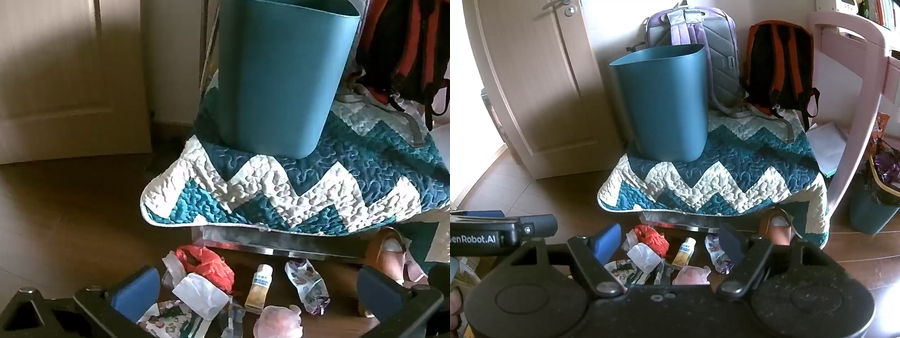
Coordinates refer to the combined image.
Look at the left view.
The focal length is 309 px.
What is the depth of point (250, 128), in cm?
53.8
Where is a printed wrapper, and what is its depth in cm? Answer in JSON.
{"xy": [306, 285], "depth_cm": 79.2}
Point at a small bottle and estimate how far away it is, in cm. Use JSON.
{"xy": [260, 287], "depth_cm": 76.3}
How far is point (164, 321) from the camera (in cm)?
68.2
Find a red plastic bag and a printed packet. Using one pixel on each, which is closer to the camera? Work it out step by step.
Red plastic bag: pixel (206, 263), depth: about 76.6 cm
Printed packet: pixel (176, 325), depth: about 67.7 cm
Comparison: 67.7 < 76.6
Closer to the camera: printed packet
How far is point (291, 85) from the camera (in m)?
0.46
